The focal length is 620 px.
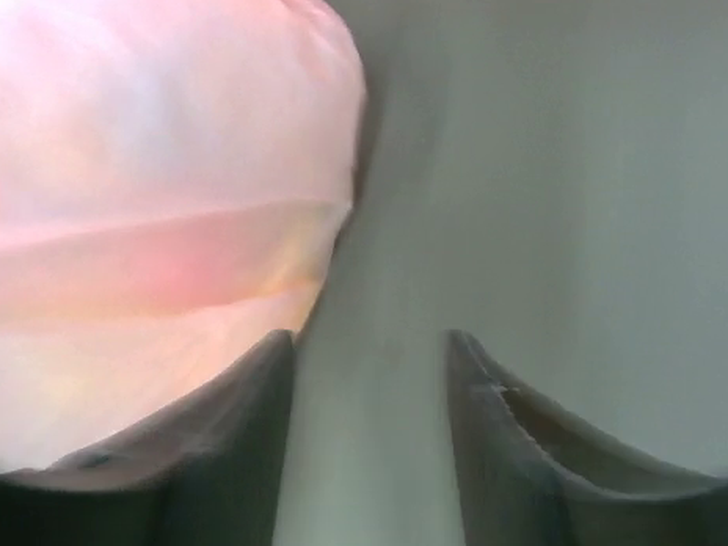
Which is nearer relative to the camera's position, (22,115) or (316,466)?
(22,115)

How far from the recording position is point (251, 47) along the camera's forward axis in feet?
0.887

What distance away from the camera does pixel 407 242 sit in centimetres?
35.8

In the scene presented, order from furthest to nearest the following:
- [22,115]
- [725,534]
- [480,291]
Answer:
[480,291]
[22,115]
[725,534]

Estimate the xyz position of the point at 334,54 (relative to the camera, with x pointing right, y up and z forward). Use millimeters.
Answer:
(-14, 108, 301)

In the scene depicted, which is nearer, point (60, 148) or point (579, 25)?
point (60, 148)

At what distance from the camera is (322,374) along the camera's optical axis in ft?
1.205

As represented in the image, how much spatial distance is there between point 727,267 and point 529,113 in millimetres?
130

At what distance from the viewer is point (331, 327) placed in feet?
1.212

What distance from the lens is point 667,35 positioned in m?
0.315

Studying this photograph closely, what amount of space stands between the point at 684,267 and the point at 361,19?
0.823 feet

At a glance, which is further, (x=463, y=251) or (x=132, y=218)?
(x=463, y=251)

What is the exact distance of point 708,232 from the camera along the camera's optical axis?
11.47 inches

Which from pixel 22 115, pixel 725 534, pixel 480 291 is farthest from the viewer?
pixel 480 291

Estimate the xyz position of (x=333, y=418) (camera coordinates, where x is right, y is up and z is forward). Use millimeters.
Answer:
(-18, -84, 360)

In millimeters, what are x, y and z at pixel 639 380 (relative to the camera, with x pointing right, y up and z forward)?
(133, -52, 294)

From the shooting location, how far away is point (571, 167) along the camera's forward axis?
32.5 centimetres

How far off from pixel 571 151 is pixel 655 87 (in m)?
0.053

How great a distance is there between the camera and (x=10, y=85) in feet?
0.731

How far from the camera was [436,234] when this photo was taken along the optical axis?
1.151ft

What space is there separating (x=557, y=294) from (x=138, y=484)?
11.15 inches

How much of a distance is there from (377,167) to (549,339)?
145mm

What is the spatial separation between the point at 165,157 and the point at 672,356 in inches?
9.74
